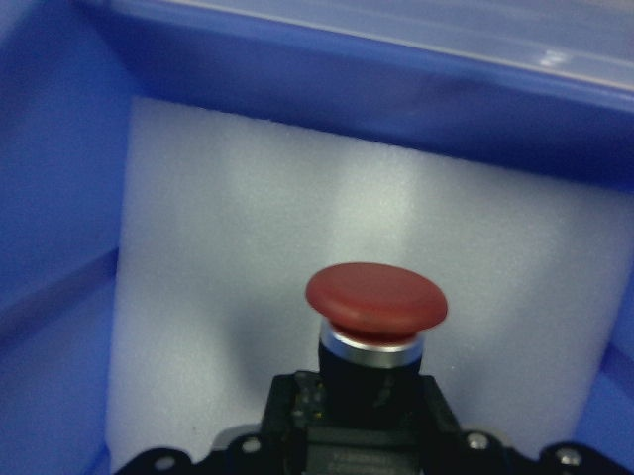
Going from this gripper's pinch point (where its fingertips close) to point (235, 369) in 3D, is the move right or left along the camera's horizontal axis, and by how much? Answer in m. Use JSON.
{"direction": "left", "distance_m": 0.043}

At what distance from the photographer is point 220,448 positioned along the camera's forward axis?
113 mm

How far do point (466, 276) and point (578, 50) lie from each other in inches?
3.06

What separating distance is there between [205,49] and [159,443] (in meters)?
0.148

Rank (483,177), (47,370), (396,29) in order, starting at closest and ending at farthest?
1. (396,29)
2. (47,370)
3. (483,177)

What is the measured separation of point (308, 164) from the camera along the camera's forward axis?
0.155 m

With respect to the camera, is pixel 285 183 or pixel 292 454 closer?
pixel 292 454

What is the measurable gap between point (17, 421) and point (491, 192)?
0.157 metres

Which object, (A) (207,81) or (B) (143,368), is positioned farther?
(B) (143,368)

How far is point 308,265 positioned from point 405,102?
6.5 centimetres

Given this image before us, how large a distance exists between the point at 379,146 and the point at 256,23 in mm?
60

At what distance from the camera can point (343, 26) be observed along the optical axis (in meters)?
0.108

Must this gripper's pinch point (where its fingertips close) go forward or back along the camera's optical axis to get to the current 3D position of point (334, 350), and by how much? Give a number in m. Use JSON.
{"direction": "back", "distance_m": 0.028}

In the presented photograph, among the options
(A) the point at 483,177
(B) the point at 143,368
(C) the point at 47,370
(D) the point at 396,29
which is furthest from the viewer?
(B) the point at 143,368

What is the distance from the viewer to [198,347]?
0.172m

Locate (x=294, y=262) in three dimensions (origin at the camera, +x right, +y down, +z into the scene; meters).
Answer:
(-0.009, 0.009, 0.163)

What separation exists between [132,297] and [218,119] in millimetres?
72

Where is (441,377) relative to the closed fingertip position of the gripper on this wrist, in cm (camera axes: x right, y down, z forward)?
(3.3, -0.6, 1.0)

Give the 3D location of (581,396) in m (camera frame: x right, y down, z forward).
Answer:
(0.097, 0.058, 0.168)

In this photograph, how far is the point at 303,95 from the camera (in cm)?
13.4

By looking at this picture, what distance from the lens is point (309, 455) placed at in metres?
0.119

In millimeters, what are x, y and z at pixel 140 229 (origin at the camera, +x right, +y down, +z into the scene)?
(-63, -3, 161)

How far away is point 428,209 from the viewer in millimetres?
157

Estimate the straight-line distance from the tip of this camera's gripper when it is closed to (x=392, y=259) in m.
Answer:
0.052

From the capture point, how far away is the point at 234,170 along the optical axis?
0.513 ft

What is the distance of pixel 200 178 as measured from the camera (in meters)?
0.157

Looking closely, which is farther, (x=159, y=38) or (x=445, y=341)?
(x=445, y=341)
